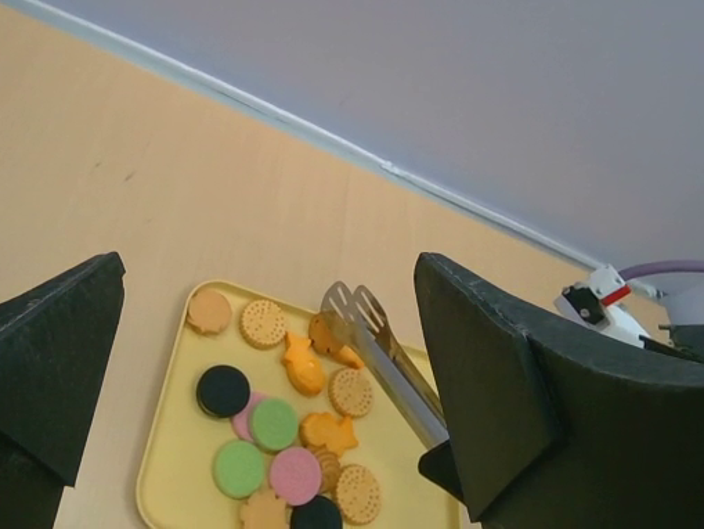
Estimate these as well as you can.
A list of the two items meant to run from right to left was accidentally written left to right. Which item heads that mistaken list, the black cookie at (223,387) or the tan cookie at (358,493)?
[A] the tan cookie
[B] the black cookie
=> B
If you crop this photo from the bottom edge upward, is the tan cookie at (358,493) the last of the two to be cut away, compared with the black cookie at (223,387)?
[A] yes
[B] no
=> B
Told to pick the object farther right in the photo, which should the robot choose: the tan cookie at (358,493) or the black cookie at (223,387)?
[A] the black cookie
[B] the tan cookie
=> B
